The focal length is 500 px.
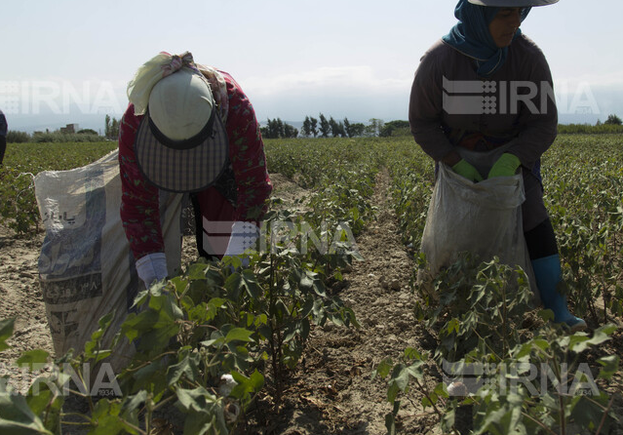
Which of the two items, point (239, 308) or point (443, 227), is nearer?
point (239, 308)

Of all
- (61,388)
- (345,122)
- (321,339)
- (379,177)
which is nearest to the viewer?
(61,388)

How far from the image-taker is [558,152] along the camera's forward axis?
12890mm

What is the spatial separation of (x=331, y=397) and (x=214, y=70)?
1513 mm

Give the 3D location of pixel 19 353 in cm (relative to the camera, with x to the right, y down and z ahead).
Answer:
(-157, 74, 288)

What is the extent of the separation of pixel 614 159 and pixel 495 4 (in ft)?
26.5

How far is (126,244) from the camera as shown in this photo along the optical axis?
2.35m

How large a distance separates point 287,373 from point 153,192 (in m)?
1.04

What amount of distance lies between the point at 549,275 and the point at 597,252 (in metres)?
0.66

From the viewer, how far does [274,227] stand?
6.32 feet

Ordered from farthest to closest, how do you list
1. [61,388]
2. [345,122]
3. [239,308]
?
[345,122], [239,308], [61,388]

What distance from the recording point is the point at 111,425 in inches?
42.8

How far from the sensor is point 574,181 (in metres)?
5.36

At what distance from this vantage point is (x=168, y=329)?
1326mm

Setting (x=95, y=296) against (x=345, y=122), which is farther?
(x=345, y=122)

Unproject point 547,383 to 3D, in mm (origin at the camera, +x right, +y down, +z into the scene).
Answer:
(667, 469, 1362)

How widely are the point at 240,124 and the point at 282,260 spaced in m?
0.68

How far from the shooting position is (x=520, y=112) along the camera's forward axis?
90.8 inches

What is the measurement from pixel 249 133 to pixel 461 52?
1.01m

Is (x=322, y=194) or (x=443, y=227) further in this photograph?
(x=322, y=194)

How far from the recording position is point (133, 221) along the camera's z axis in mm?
2169

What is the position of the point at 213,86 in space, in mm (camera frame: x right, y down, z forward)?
(-409, -553, 2162)

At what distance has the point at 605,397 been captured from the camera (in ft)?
3.88
